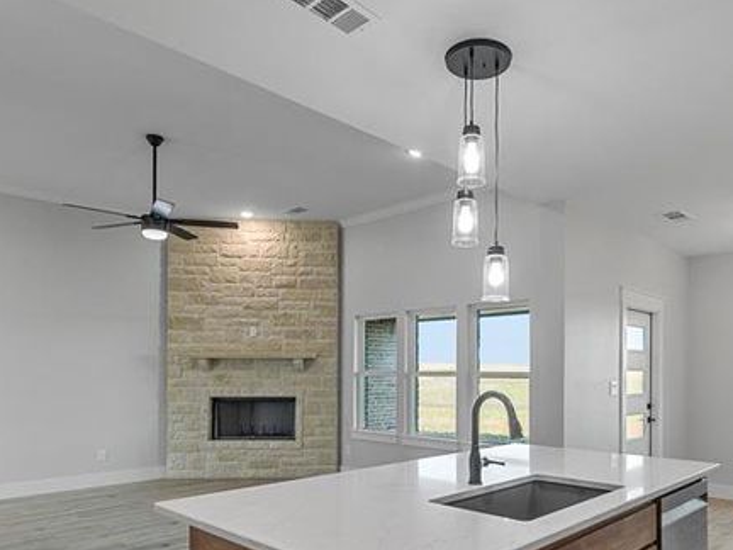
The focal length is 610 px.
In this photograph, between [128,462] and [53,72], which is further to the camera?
[128,462]

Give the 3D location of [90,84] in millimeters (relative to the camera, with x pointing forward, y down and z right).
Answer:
(3864, -1043, -1531)

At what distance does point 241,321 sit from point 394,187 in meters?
2.51

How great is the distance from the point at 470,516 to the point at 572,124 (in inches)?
88.6

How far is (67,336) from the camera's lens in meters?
6.57

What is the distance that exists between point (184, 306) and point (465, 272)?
10.7 ft

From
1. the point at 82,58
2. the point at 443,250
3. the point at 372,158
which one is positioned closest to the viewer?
the point at 82,58

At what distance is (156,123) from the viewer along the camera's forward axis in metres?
4.40

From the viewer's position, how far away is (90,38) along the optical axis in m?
3.34

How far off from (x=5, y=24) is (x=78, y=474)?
4661 millimetres

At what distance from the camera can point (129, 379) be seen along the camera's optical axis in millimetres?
6913

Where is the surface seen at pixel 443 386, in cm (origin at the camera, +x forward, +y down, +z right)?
(588, 113, 79)

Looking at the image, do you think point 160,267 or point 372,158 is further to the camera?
point 160,267

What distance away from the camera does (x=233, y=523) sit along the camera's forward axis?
1691 mm

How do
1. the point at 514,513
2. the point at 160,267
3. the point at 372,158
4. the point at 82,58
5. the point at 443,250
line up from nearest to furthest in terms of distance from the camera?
the point at 514,513 → the point at 82,58 → the point at 372,158 → the point at 443,250 → the point at 160,267

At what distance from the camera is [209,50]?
2588 mm

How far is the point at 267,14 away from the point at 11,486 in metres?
5.56

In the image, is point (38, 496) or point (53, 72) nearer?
point (53, 72)

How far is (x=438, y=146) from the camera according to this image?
3.56 m

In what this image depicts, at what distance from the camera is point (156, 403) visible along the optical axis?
7046 mm

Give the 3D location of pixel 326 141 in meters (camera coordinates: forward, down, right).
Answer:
(4.64, -0.92, -0.25)

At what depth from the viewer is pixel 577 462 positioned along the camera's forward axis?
2674 millimetres

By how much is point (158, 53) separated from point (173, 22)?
3.61ft
